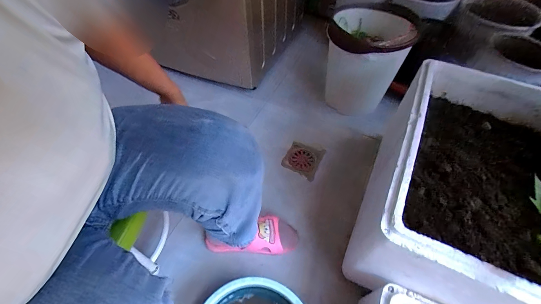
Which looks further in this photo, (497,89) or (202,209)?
(497,89)

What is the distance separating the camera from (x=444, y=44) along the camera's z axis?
1002mm

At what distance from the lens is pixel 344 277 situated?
1.938 ft

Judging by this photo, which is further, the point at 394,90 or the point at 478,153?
the point at 394,90

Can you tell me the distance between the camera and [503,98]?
0.610 meters

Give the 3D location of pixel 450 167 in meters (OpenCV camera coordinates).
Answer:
(0.370, 0.031, 0.527)

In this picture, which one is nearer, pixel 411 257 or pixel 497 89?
pixel 411 257

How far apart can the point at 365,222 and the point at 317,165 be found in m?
0.283

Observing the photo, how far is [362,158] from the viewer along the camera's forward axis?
831 mm

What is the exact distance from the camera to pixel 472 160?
0.541m

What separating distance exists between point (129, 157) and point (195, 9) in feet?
2.180

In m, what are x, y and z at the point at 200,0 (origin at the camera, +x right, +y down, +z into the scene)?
(-0.213, -0.462, 0.779)

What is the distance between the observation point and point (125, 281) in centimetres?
24.9

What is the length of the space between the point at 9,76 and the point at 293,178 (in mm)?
669

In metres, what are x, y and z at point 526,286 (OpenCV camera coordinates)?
(0.316, 0.166, 0.316)

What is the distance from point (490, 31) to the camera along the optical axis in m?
0.901

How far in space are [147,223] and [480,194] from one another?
72.4 cm

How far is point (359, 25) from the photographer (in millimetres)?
882

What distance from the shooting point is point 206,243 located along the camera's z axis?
0.630 meters

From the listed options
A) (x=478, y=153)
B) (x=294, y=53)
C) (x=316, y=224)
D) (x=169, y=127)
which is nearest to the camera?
(x=169, y=127)

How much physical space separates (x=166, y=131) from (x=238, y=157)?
0.093m

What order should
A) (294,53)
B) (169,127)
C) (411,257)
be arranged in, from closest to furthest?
(169,127) → (411,257) → (294,53)

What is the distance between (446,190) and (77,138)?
57.6 centimetres
